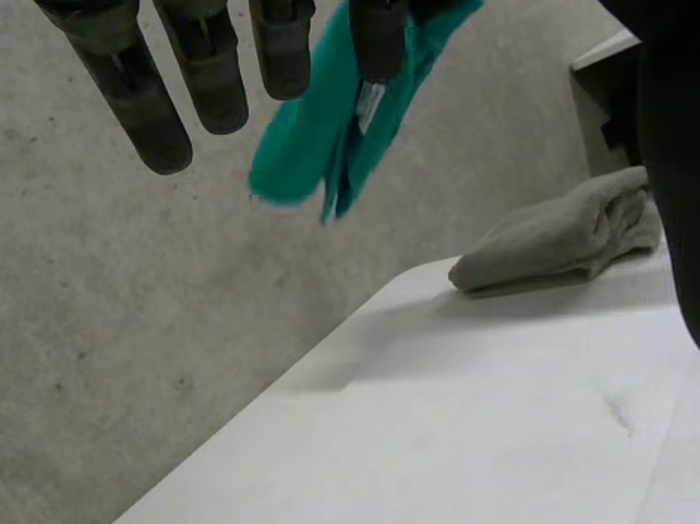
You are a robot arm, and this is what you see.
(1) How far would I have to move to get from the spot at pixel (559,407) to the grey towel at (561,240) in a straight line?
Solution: About 224 millimeters apart.
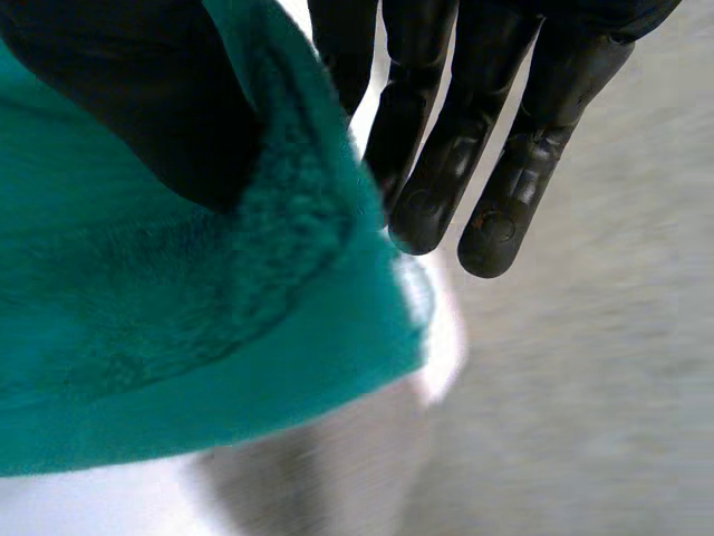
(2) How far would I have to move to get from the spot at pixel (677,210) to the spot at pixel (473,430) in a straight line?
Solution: About 442 millimeters apart.
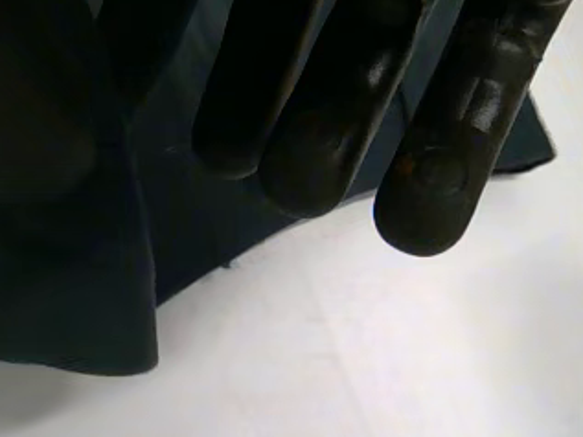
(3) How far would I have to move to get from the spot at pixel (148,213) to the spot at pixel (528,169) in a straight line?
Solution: About 271 millimeters apart.
